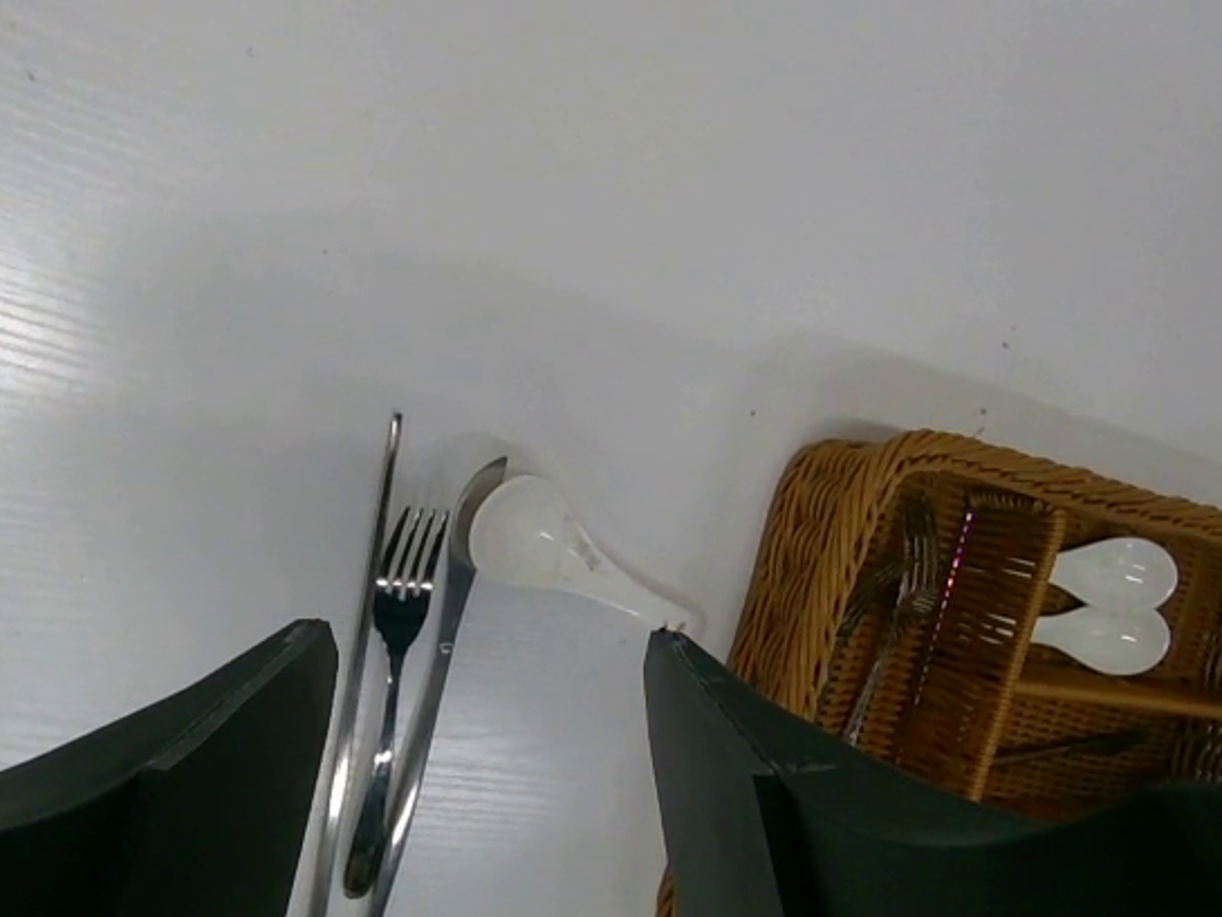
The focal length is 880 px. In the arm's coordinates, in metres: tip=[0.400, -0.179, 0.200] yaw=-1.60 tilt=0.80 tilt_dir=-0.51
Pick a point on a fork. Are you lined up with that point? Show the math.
Fork: pixel (411, 559)
Going straight down, the gripper lands at: (281, 503)
Error right in the image: about 0.048 m
Error up in the image: about -0.025 m
Image right, in the arm's axes = (cos(yaw), sin(yaw)) = (cos(-1.60), sin(-1.60)) = (-0.029, -1.000)
Image up, in the arm's axes = (-sin(yaw), cos(yaw)) = (1.000, -0.029)
Move = error right * image right + error up * image up = 0.048 * (-0.029, -1.000) + (-0.025) * (1.000, -0.029) = (-0.026, -0.047) m
Goal = tip + move = (0.400, -0.179) + (-0.026, -0.047) = (0.374, -0.226) m
Length of the move = sqrt((-0.026)^2 + (-0.047)^2) = 0.054 m
Lined up (within 0.02 m)? 0.054 >= 0.02, so no
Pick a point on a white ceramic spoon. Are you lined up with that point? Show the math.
White ceramic spoon: pixel (530, 539)
Going straight down, the gripper lands at: (281, 503)
Error right in the image: about 0.092 m
Error up in the image: about -0.017 m
Image right, in the arm's axes = (cos(yaw), sin(yaw)) = (cos(-1.60), sin(-1.60)) = (-0.029, -1.000)
Image up, in the arm's axes = (-sin(yaw), cos(yaw)) = (1.000, -0.029)
Move = error right * image right + error up * image up = 0.092 * (-0.029, -1.000) + (-0.017) * (1.000, -0.029) = (-0.020, -0.092) m
Goal = tip + move = (0.400, -0.179) + (-0.020, -0.092) = (0.380, -0.271) m
Length of the move = sqrt((-0.020)^2 + (-0.092)^2) = 0.094 m
Lined up (within 0.02 m)? 0.094 >= 0.02, so no
